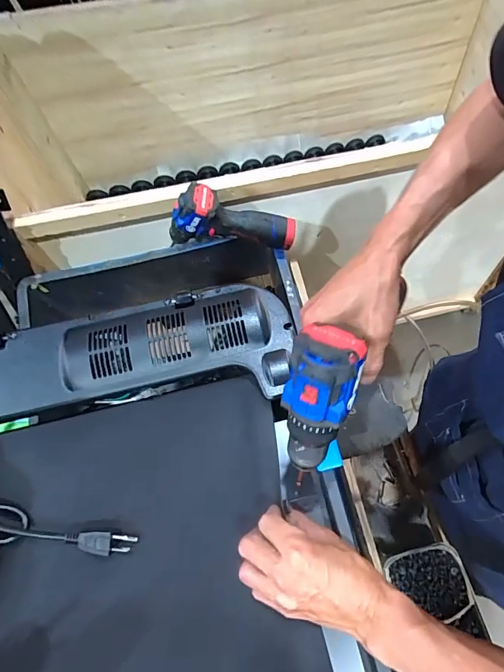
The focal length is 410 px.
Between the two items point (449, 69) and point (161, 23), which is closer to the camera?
point (161, 23)

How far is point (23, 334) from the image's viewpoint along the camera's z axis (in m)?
0.54

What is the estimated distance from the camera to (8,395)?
1.669 feet

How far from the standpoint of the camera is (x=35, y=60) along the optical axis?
1074 mm

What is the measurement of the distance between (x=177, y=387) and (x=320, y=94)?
1.14 meters

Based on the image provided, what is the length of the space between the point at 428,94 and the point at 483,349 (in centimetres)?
136.2

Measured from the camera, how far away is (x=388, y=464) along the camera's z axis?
2.535ft

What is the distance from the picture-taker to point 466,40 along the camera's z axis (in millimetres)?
1232

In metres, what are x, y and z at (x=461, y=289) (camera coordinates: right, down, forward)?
(0.677, -0.148, 1.266)

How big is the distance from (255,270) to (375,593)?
69.5 cm

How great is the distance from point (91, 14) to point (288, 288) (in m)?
0.81

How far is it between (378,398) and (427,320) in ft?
3.46

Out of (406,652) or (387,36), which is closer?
(406,652)

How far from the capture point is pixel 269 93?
1246 millimetres

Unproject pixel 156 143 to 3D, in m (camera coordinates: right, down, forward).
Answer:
(-0.283, -0.583, 1.337)

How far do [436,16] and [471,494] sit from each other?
1336 mm

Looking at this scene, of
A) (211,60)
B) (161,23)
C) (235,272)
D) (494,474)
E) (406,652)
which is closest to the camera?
(406,652)

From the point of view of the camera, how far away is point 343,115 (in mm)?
1350

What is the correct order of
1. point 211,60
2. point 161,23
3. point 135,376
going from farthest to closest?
point 211,60, point 161,23, point 135,376

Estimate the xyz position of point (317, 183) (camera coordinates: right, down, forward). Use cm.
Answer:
(12.3, -27.4, 75.3)

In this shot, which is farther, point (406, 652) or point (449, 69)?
point (449, 69)

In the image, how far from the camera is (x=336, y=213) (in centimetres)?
87.5

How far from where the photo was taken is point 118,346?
50.7 cm
